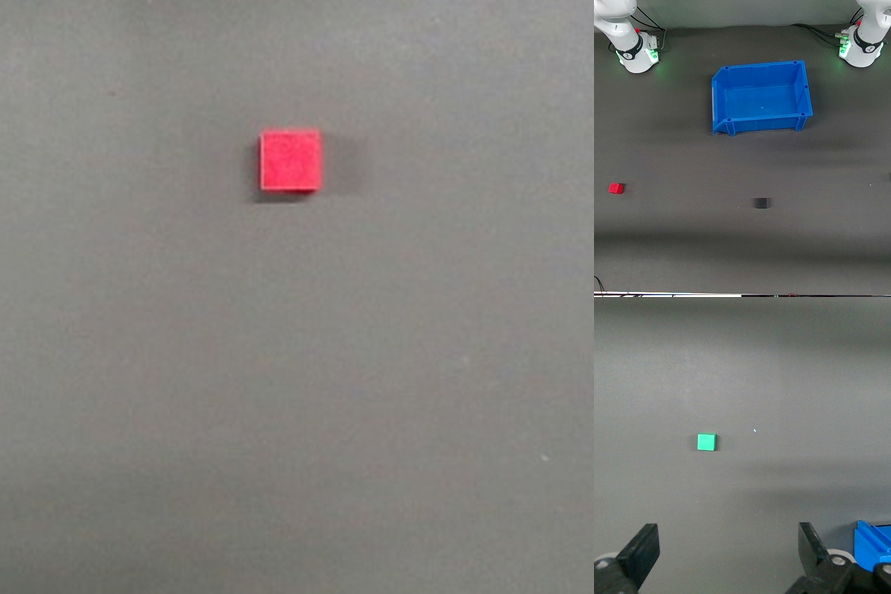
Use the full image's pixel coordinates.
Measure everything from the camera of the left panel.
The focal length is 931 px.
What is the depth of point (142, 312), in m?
0.62
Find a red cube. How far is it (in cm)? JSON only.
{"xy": [288, 159], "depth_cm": 58.5}
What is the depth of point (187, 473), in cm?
63.5
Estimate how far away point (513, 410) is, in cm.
62.3
